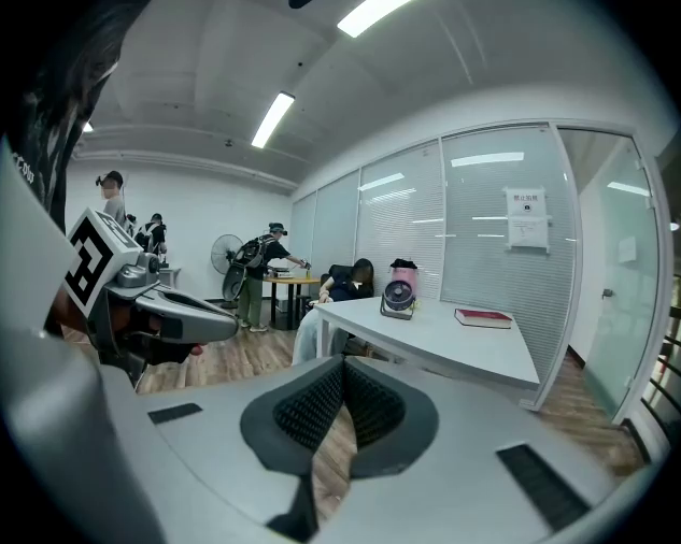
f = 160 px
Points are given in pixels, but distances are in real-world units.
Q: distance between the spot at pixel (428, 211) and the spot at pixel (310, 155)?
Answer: around 3.24m
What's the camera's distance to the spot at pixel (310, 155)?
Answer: around 3.30m
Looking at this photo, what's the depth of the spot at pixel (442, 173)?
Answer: around 1.28m
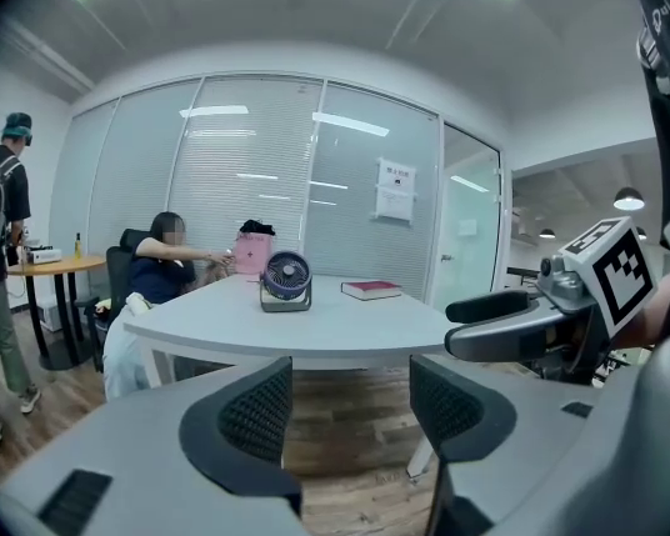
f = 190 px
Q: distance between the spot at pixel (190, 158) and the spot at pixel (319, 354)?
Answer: around 1.74m
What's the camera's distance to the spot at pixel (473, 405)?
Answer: around 0.04m
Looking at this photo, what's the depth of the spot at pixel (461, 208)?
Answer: around 2.08m
